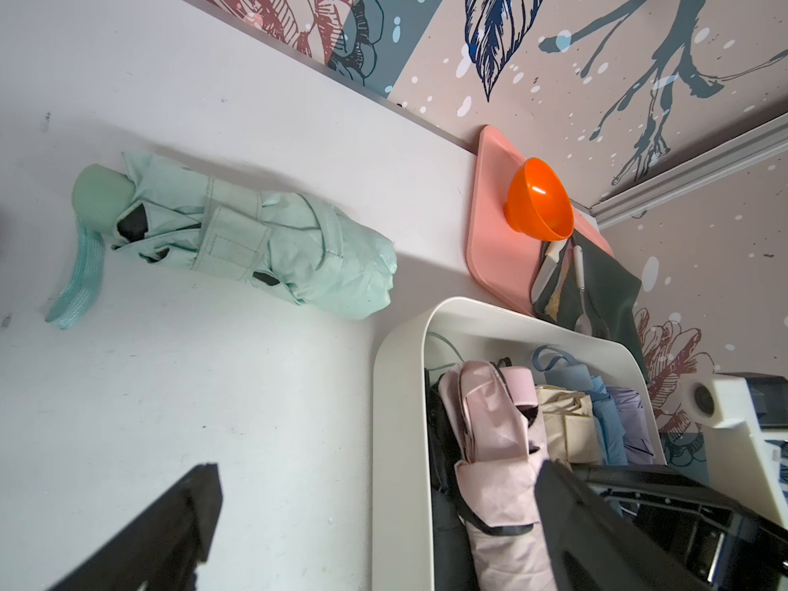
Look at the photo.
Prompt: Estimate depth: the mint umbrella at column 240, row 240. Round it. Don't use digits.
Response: Nineteen centimetres.

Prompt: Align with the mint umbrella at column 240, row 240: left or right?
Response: Left.

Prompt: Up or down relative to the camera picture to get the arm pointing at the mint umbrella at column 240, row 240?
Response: Up.

